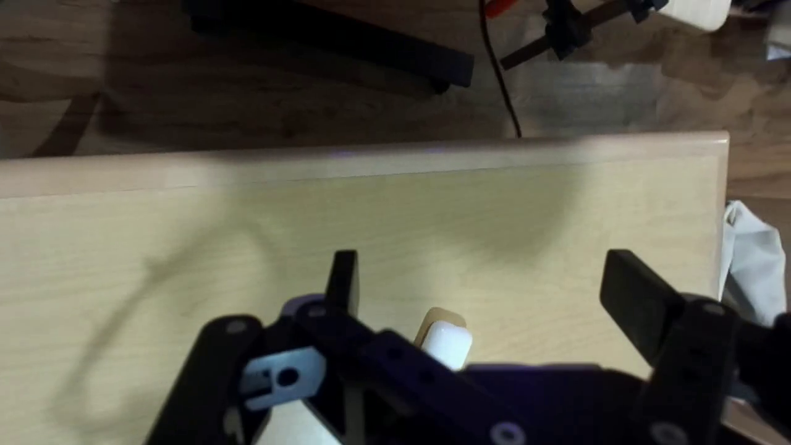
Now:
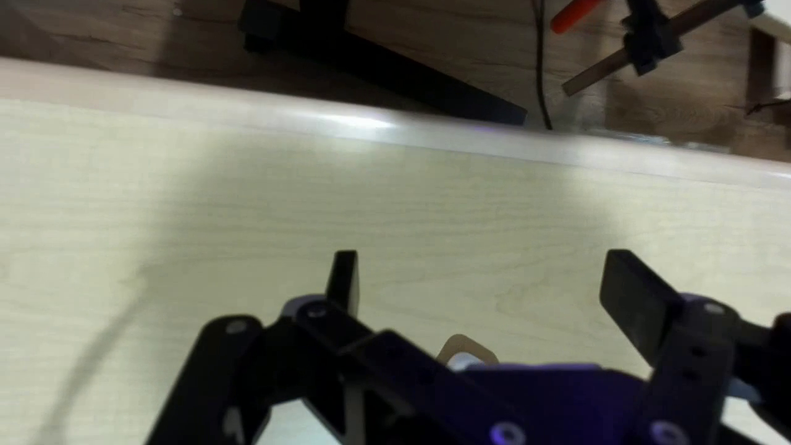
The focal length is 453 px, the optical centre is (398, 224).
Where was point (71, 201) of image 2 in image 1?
[132, 263]
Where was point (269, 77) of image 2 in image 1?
[222, 54]
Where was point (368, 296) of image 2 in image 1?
[367, 292]
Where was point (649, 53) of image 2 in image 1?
[565, 41]
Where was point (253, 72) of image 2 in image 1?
[204, 51]
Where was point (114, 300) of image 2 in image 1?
[181, 329]
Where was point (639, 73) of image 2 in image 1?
[559, 57]
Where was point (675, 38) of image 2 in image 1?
[586, 29]
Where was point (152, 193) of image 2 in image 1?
[192, 246]
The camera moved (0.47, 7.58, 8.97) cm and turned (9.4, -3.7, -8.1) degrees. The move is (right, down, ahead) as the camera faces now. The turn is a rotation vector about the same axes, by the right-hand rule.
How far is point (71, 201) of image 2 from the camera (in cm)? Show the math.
Same point in image 1: (132, 263)
Lens distortion: small
With the camera's turn undone = (132, 263) rotated by (-9.4, 3.7, 8.1) degrees = (157, 301)
Parallax in y = 301 - 201 = 100 px
Pixels from centre = 301 - 224 = 77 px
Depth = (focal length * move down - pixels from centre * move ahead) / parallax = (453 * 7.58 - 77 * 8.97) / 100 = (3433.74 - 690.69) / 100 = 2743.05 / 100 = 27.4 cm
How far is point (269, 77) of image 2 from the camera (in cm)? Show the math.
Same point in image 1: (222, 54)
Lens distortion: small
With the camera's turn undone = (222, 54) rotated by (-9.4, 3.7, 8.1) degrees = (281, 118)
Parallax in y = 118 - 77 = 41 px
Pixels from centre = 118 - 224 = -106 px
Depth = (focal length * move down - pixels from centre * move ahead) / parallax = (453 * 7.58 - (-106) * 8.97) / 41 = (3433.74 - (-950.82)) / 41 = 4384.56 / 41 = 106.9 cm
